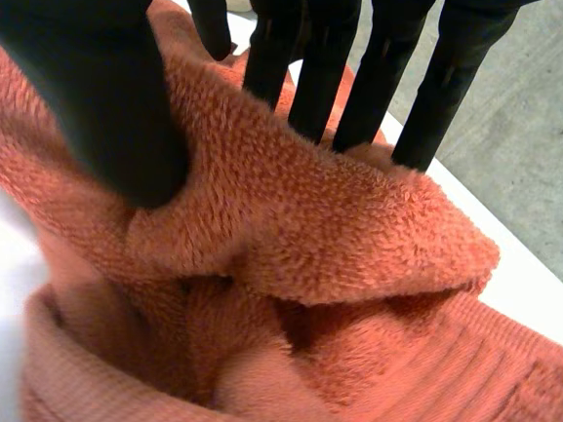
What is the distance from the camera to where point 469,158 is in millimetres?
647

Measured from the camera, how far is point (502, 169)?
2.028 ft

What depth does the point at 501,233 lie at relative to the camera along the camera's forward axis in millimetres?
565

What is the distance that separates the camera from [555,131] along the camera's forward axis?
0.570 m

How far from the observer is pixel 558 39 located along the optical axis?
55.9 cm

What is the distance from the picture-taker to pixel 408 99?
70.5 centimetres

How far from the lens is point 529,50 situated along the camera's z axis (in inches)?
22.93

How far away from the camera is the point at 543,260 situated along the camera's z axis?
0.591 m

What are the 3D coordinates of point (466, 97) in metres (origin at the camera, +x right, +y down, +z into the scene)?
(0.311, -0.190, 0.642)

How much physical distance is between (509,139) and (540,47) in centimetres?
14.1

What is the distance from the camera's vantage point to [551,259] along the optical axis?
58.5cm

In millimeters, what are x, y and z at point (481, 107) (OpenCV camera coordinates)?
(329, -170, 630)

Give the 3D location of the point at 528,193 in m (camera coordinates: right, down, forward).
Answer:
(0.383, -0.027, 0.598)

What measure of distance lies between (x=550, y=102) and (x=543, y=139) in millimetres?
55

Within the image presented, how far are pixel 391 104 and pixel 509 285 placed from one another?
0.423 metres

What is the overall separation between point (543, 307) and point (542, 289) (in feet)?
0.199

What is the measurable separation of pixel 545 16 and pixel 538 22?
12 millimetres
